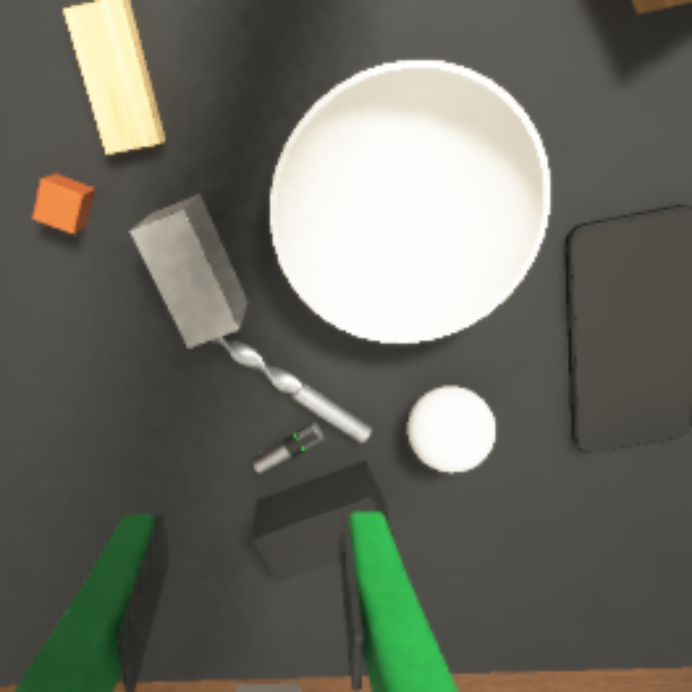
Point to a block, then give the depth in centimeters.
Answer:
(192, 271), 32.0 centimeters

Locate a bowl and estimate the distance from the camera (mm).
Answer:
(410,200), 359 mm

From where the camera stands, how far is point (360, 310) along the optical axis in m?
0.356

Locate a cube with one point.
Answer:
[64, 203]

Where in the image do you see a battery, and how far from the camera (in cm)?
[287,449], 40.8 cm

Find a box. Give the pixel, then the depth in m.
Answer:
(313, 520), 0.395 m

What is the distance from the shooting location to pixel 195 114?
0.337 meters

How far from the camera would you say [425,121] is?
338mm

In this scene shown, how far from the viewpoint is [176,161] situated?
0.345 m

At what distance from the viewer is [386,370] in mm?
405

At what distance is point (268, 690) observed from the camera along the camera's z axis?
1.700 metres

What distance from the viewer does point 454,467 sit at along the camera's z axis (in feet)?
1.236

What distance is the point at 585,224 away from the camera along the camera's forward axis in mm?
370

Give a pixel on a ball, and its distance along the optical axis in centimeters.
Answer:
(452, 428), 36.7 centimeters
